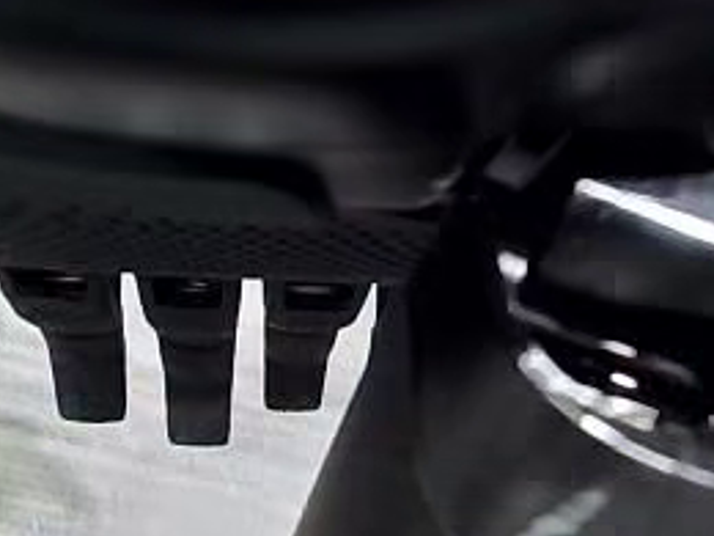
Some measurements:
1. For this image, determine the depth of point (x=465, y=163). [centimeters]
6.7
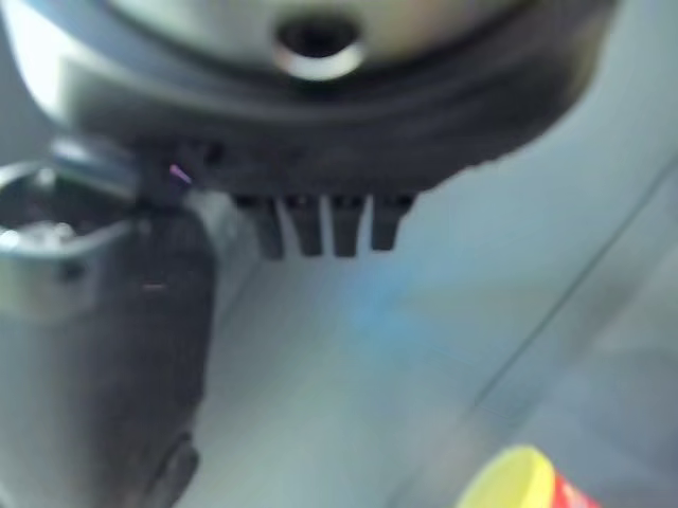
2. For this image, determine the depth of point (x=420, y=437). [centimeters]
31.9
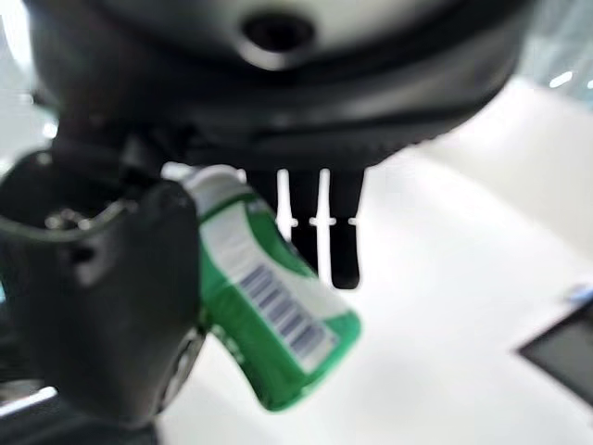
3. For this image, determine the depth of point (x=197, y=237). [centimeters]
7.4
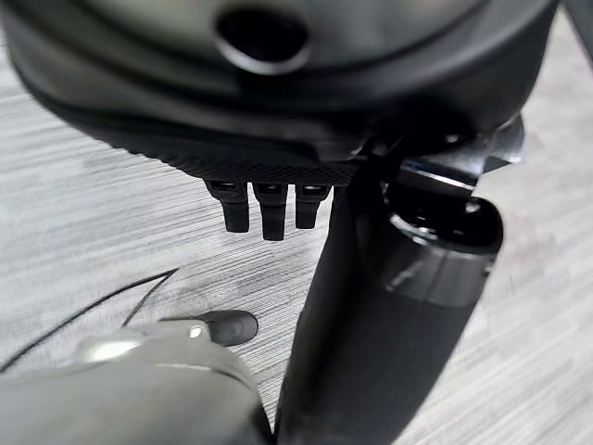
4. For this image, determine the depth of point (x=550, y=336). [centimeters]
76.8
